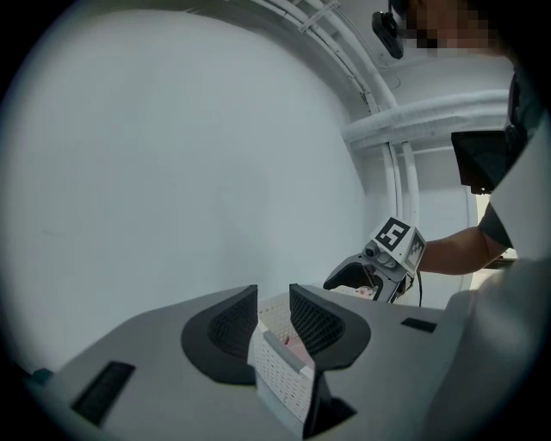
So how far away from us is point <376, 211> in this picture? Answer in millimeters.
Roughly 1194 mm from the viewpoint.
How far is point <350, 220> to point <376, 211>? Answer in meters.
Just about 0.484 m.
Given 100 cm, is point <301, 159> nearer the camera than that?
yep
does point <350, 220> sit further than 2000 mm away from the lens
nope
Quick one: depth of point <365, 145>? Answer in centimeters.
Depth: 101.8 cm.
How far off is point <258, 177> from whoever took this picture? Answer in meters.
0.518 m from the camera.
